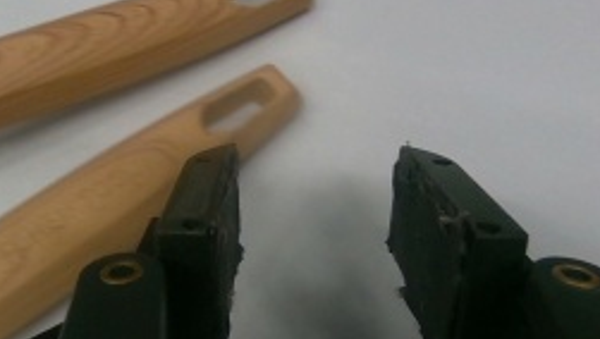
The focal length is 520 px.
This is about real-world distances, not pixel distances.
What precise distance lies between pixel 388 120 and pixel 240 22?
53 millimetres

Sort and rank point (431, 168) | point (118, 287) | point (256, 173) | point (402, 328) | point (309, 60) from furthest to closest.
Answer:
point (309, 60), point (256, 173), point (402, 328), point (431, 168), point (118, 287)

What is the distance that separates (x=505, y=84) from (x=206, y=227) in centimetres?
11.9

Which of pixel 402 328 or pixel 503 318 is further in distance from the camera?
pixel 402 328

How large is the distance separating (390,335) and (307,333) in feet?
0.061

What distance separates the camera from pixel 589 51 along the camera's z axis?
16.7cm

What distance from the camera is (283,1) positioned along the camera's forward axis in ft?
0.530

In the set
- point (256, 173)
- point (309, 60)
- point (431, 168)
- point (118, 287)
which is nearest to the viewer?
point (118, 287)

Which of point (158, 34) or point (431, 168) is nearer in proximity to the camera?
point (431, 168)

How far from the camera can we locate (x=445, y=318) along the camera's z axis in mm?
77

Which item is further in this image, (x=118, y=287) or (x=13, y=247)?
(x=13, y=247)

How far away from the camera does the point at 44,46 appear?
12.6 cm

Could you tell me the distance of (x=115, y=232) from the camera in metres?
0.116

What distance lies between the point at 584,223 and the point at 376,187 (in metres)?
0.052

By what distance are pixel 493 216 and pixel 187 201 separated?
0.148 ft

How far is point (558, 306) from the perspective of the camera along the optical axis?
0.064 m

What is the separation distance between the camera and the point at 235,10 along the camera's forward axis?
153 millimetres

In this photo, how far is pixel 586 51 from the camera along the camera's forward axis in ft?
0.547

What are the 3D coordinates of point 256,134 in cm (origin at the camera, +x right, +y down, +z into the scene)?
(-1.1, -0.9, 13.3)

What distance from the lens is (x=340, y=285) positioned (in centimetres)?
12.4

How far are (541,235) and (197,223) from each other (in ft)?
0.313

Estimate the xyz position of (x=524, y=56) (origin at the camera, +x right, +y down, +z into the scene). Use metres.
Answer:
(0.069, -0.035, 0.165)

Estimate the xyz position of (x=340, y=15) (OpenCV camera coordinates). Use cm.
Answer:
(1.3, -5.1, 17.3)
